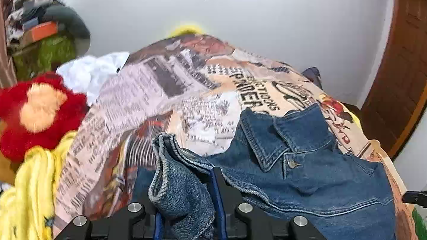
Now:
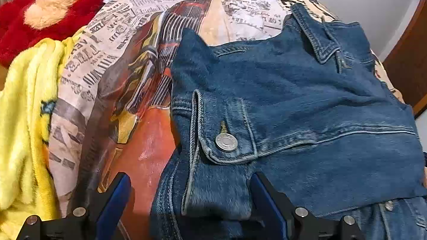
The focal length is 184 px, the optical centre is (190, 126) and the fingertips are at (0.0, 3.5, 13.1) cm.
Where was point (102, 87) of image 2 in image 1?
[86, 208]
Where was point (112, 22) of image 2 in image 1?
[90, 141]
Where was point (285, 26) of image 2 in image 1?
[234, 138]
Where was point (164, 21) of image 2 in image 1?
[129, 146]
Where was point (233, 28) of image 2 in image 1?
[188, 147]
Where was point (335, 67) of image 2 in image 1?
[281, 171]
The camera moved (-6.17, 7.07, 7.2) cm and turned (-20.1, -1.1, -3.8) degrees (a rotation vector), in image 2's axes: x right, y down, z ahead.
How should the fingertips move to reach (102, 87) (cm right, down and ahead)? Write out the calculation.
Match in image 1: (86, 208)
Lens distortion: too large to triangulate
Depth ≈ 18.0 cm
Right of the camera ≈ -9.5 cm
Down from the camera ≈ -4.2 cm
Offset = (right, down, depth) - fingertips = (-9.5, -4.2, 18.0) - (0.0, 3.5, 13.1) = (-9.5, -7.7, 4.9) cm
Between the fingers? no
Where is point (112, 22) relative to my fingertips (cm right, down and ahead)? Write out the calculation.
Match in image 1: (90, 141)
Lens distortion: too large to triangulate
Depth ≈ 23.7 cm
Right of the camera ≈ -12.3 cm
Down from the camera ≈ -16.4 cm
Offset = (right, down, depth) - fingertips = (-12.3, -16.4, 23.7) - (0.0, 3.5, 13.1) = (-12.3, -19.9, 10.6) cm
Between the fingers? no
